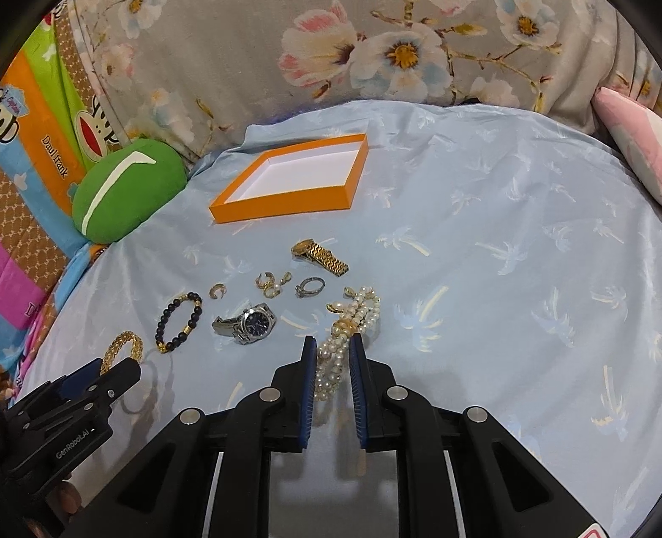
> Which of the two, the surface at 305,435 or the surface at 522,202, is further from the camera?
the surface at 522,202
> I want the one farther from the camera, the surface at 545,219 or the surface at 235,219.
the surface at 235,219
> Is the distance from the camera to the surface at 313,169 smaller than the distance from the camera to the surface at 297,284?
nope
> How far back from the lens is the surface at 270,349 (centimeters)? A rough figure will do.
about 18 centimeters
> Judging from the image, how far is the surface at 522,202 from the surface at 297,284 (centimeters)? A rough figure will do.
about 26 centimeters
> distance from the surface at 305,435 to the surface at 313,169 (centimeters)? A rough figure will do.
about 41 centimeters
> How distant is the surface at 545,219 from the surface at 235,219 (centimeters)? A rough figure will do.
about 39 centimeters
